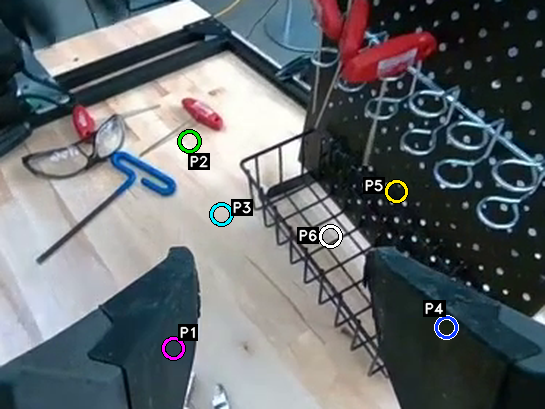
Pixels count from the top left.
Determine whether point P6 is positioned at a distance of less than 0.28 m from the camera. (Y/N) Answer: N
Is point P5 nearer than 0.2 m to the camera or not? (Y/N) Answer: N
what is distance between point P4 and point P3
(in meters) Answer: 0.508 m
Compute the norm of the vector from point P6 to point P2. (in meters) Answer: 0.242 m
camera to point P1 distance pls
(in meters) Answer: 0.080 m
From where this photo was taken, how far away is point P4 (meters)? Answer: 0.074 m
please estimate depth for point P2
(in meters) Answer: 0.652 m
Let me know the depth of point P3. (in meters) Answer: 0.574 m
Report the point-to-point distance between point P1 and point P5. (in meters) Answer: 0.403 m
